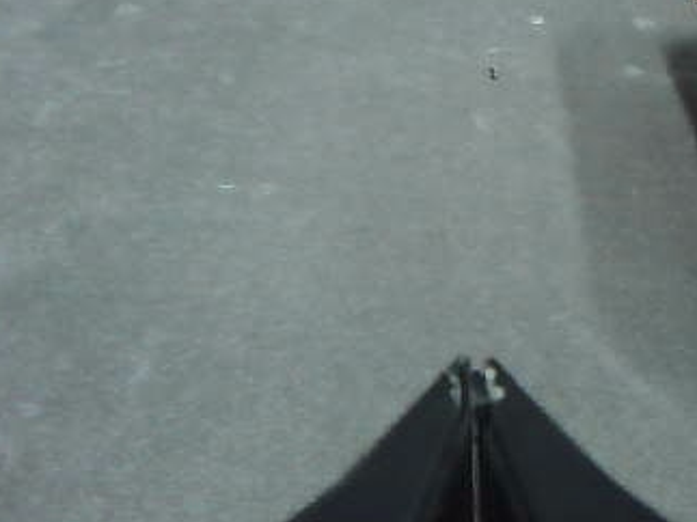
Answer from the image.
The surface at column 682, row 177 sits 41 centimetres from the camera.
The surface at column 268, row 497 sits 28 centimetres from the camera.
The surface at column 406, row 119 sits 46 centimetres from the camera.
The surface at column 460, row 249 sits 37 centimetres from the camera.
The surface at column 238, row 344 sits 33 centimetres from the camera.
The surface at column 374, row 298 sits 34 centimetres from the camera.
